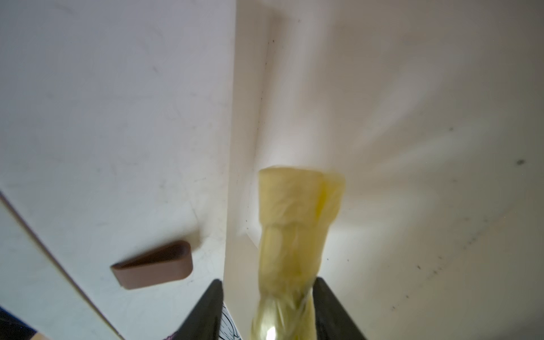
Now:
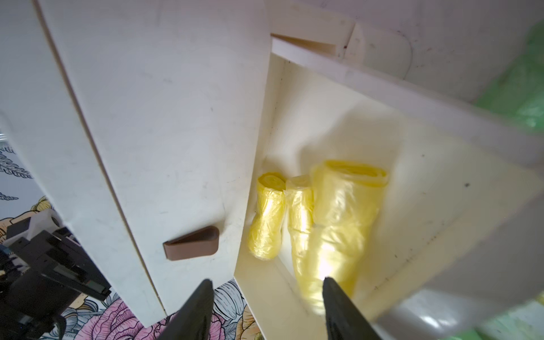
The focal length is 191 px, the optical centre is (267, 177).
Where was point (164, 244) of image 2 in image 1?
[113, 267]
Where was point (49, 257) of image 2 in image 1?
out of view
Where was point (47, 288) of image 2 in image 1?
out of view
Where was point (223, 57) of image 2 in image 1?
out of view
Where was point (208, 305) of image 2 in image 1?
on the gripper
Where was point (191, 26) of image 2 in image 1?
out of view
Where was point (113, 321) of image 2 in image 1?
out of view
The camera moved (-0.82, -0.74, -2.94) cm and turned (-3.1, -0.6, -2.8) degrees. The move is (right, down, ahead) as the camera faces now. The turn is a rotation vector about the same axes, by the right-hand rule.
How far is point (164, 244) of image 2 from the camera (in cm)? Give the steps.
Match in image 1: (113, 267)
Lens distortion: small, but non-square pixels can throw off triangulation
Estimated depth: about 13.0 cm
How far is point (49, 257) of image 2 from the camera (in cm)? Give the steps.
Match in image 1: out of view, so can't triangulate
Estimated depth: about 19.9 cm
